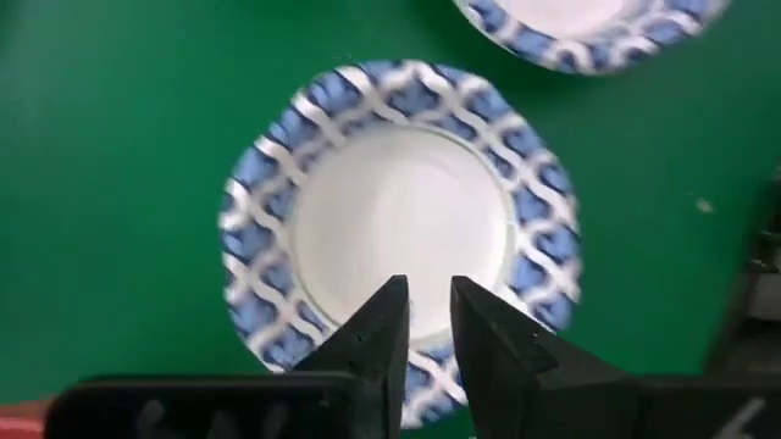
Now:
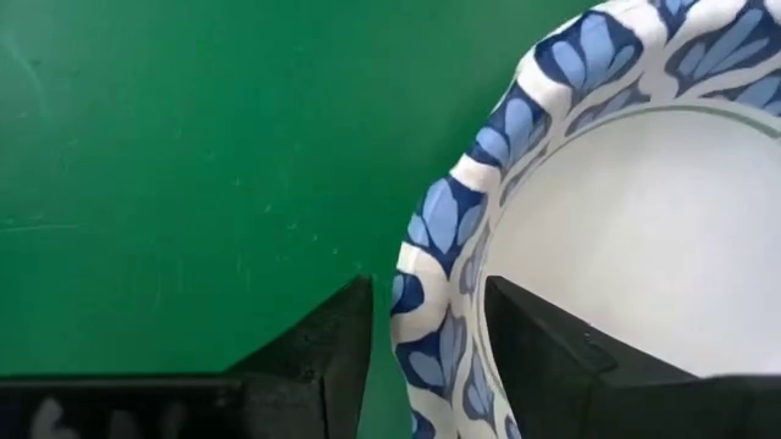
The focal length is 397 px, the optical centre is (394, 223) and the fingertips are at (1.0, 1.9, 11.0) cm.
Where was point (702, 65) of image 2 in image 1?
[407, 105]
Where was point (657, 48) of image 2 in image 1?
[370, 93]
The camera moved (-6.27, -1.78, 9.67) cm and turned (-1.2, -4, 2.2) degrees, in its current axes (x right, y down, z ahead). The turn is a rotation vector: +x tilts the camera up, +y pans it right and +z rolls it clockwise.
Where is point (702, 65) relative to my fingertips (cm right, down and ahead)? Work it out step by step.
In image 1: (407, 105)
Lens distortion: small
Corrected for the turn = (407, 105) rotated by (1.2, 4, -2.2) degrees = (430, 94)
Parallax in x = 430 - 702 = -272 px
Pixels from centre = 430 - 394 = 36 px
Depth = (focal length * move right - pixels from centre * move ahead) / parallax = (397 * (-6.27) - 36 * 9.67) / (-272) = (-2489.19 - 348.12) / (-272) = -2837.31 / (-272) = 10.4 cm
Right of the camera = (x - centre x) * depth / focal length = (702 - 394) * 10.4 / 397 = 8.1 cm
Down from the camera = (y - centre y) * depth / focal length = (65 - 223) * 10.4 / 397 = -4.1 cm
Offset = (right, down, depth) - fingertips = (8.1, -4.1, 10.4) - (1.0, 1.9, 11.0) = (7.1, -6.0, -0.6) cm
If I closed now, would that point be between the fingertips? no
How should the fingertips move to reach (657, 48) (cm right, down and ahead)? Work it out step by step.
In image 1: (370, 93)
Lens distortion: small
Corrected for the turn = (370, 93) rotated by (1.2, 4, -2.2) degrees = (393, 85)
Parallax in x = 393 - 657 = -264 px
Pixels from centre = 393 - 394 = -1 px
Depth = (focal length * move right - pixels from centre * move ahead) / parallax = (397 * (-6.27) - (-1) * 9.67) / (-264) = (-2489.19 - (-9.67)) / (-264) = -2479.52 / (-264) = 9.4 cm
Right of the camera = (x - centre x) * depth / focal length = (657 - 394) * 9.4 / 397 = 6.2 cm
Down from the camera = (y - centre y) * depth / focal length = (48 - 223) * 9.4 / 397 = -4.1 cm
Offset = (right, down, depth) - fingertips = (6.2, -4.1, 9.4) - (1.0, 1.9, 11.0) = (5.2, -6.0, -1.6) cm
If I closed now, would that point be between the fingertips? no
